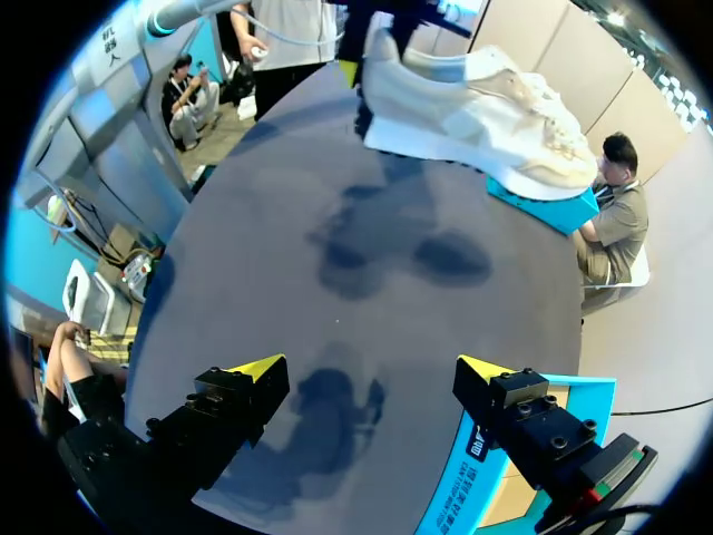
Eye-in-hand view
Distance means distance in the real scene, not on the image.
the spot at 439,81 to the spot at 215,104 dist: 2.426 meters
camera-to-spot at 243,109 distance: 1.477 meters
real distance the spot at 308,376 to the spot at 519,205: 0.591 meters
depth to the spot at 215,104: 1.376 meters
the spot at 373,407 distance from lens: 0.317 meters
the spot at 373,407 → the spot at 250,254 length: 0.327 meters
